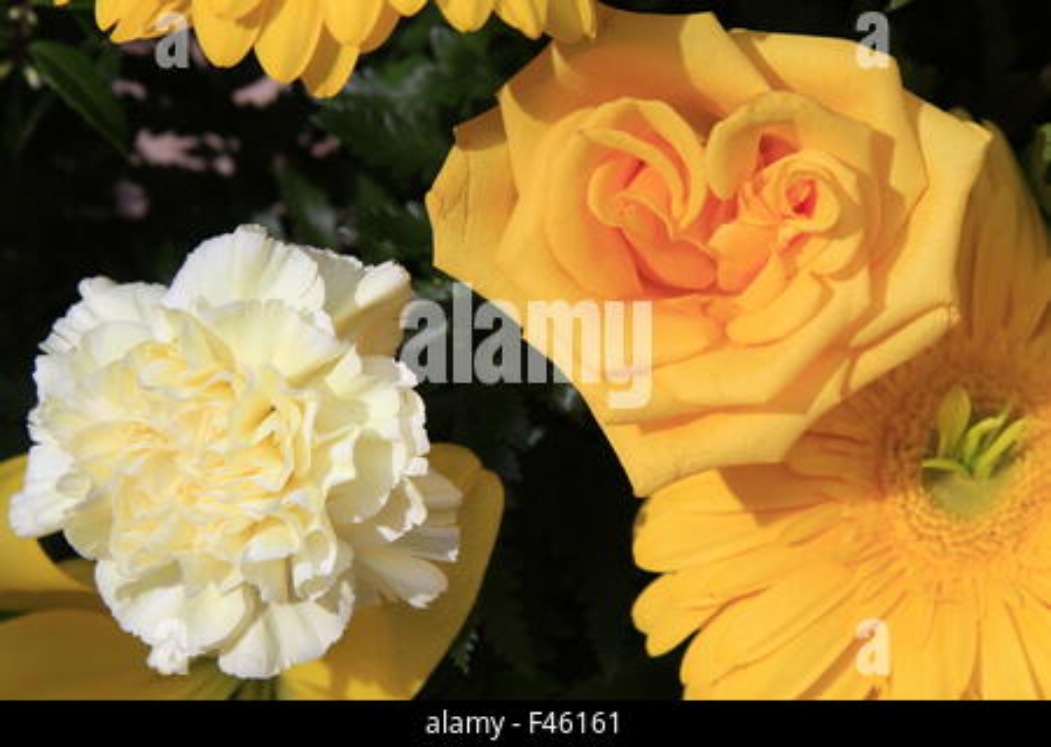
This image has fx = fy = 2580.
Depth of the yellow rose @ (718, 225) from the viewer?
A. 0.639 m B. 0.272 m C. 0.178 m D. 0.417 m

D.

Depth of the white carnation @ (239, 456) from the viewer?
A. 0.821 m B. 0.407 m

B.

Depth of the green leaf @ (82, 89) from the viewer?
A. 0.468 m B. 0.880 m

A.

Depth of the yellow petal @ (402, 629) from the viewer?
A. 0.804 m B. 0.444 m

B.

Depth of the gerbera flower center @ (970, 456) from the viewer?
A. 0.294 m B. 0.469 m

B.

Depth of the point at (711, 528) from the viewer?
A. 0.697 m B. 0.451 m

B.

